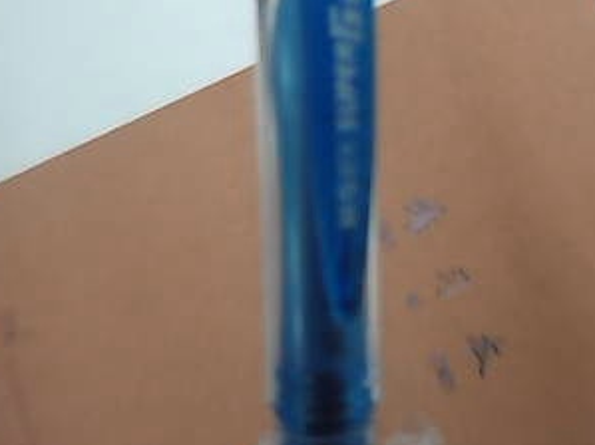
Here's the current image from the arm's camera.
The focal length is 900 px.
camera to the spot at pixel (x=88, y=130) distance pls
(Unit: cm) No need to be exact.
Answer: 31 cm
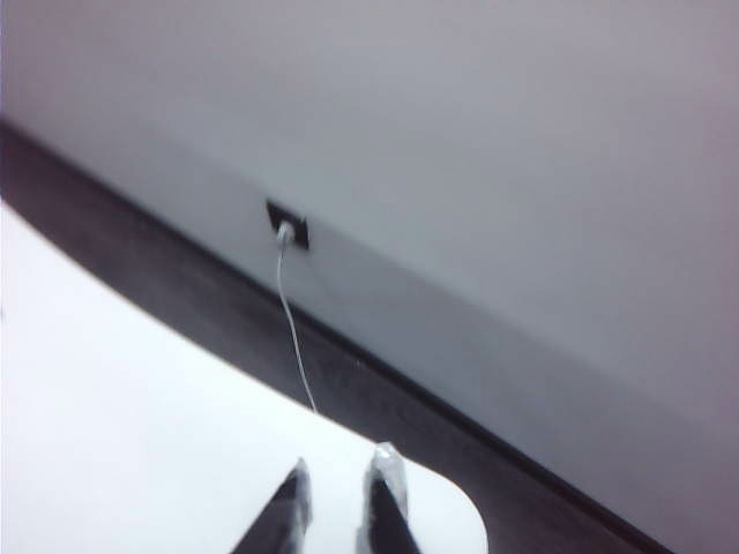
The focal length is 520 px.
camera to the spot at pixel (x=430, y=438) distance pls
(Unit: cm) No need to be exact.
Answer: 109 cm
